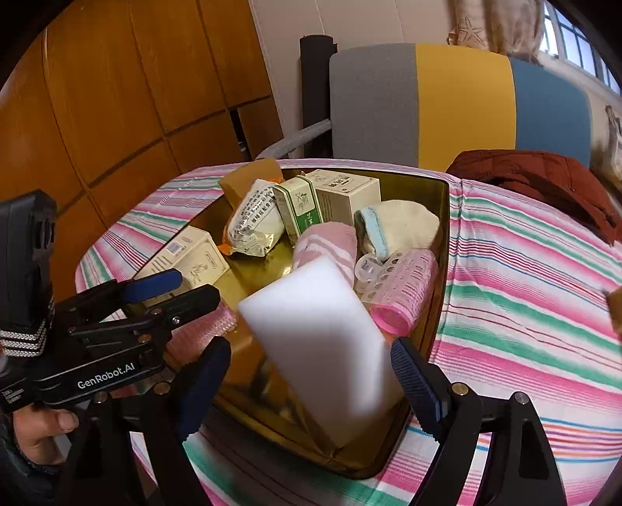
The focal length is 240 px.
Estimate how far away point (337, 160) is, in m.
0.444
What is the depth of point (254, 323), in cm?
12.0
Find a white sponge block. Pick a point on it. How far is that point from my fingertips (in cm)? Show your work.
Where the fingertips would meet: pixel (311, 339), depth ≈ 12.9 cm
White sponge block: pixel (331, 343), depth ≈ 11.9 cm
Ahead = object depth - fingertip depth = 11.9 - 12.9 = -1.0 cm
Right of the fingertips ≈ 1.0 cm
Down from the fingertips ≈ -0.1 cm
Straight-line distance = sqrt(ahead^2 + right^2 + down^2) = sqrt((-1.0)^2 + 1.0^2 + (-0.1)^2) = 1.4 cm
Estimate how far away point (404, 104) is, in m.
0.666
